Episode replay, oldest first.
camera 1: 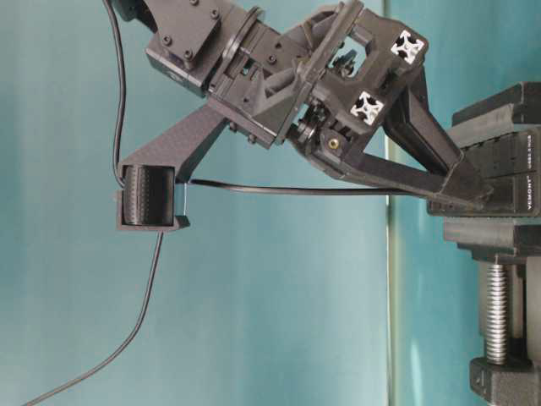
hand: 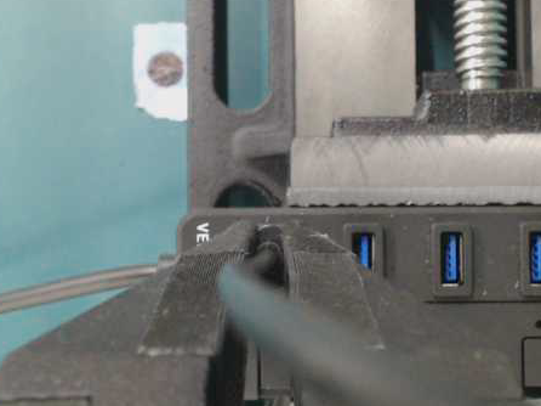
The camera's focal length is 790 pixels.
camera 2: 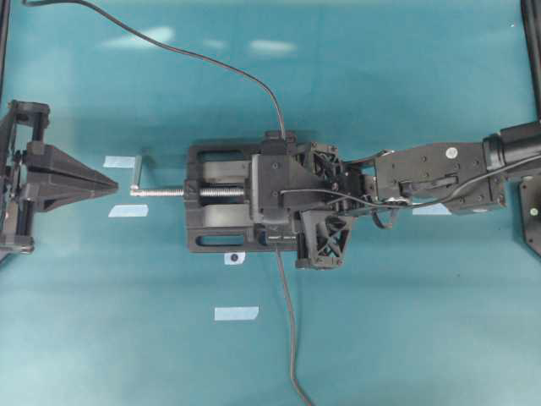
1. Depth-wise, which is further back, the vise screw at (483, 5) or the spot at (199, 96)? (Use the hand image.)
I'd go with the spot at (199, 96).
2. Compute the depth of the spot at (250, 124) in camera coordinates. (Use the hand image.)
Close to 232 mm.
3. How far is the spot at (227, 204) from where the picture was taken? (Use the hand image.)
About 236 mm from the camera.
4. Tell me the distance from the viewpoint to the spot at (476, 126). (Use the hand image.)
That's 192 mm.
